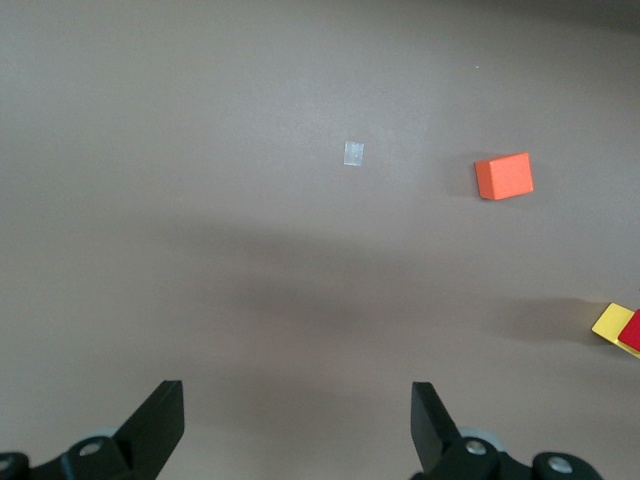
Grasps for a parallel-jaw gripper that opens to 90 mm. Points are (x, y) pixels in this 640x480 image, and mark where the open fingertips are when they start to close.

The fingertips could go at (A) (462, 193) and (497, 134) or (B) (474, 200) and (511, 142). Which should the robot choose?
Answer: B

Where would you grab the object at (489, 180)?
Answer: [[480, 148], [512, 204]]

